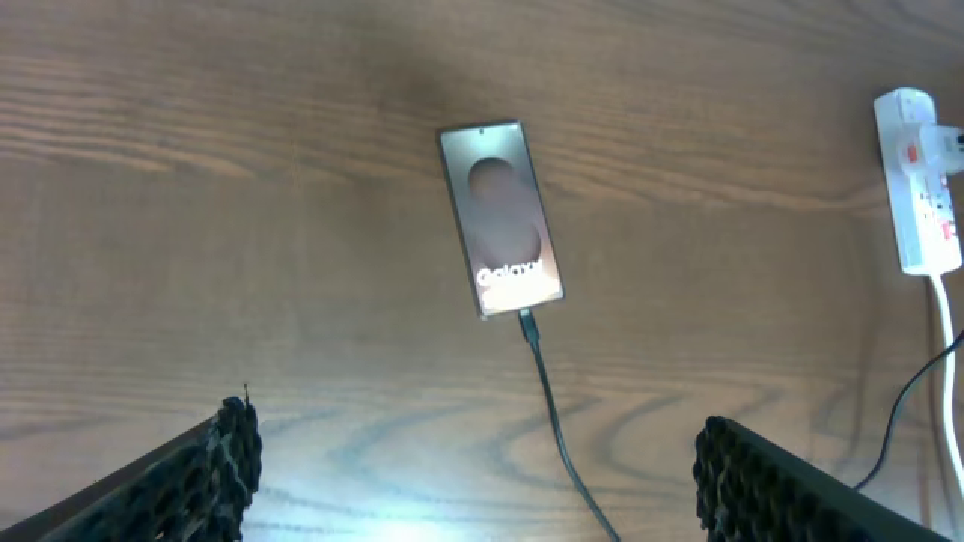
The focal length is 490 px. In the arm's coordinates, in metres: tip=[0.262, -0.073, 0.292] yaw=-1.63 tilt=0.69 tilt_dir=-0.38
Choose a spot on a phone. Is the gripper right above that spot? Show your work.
Phone: pixel (487, 163)
Spot straight below the gripper: (385, 385)
Offset right in the image ≈ 0.077 m
Offset up in the image ≈ 0.188 m
Image right, in the arm's axes = (cos(yaw), sin(yaw)) = (cos(-1.63), sin(-1.63)) = (-0.059, -0.998)
Image up, in the arm's axes = (-sin(yaw), cos(yaw)) = (0.998, -0.059)
Move = offset right × image right + offset up × image up = 0.077 × (-0.059, -0.998) + 0.188 × (0.998, -0.059) = (0.183, -0.088) m
Goal = tip + move = (0.262, -0.073) + (0.183, -0.088) = (0.445, -0.161) m
Length of the move = √(0.183² + (-0.088)²) = 0.203 m
Lined up (within 0.02 m)? 0.203 ≥ 0.02, so no
